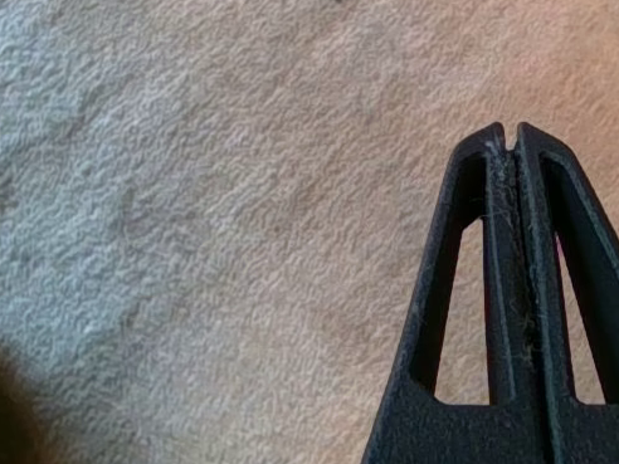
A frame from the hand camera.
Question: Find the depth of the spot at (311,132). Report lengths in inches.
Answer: approx. 27.3in

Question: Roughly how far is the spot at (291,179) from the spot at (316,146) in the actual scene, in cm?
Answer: approx. 3.4cm

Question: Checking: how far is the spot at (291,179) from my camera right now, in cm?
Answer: approx. 69.3cm

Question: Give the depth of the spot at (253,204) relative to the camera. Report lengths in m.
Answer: approx. 0.697m

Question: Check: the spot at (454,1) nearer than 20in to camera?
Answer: no

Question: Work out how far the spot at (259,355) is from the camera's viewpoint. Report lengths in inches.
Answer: approx. 27.1in

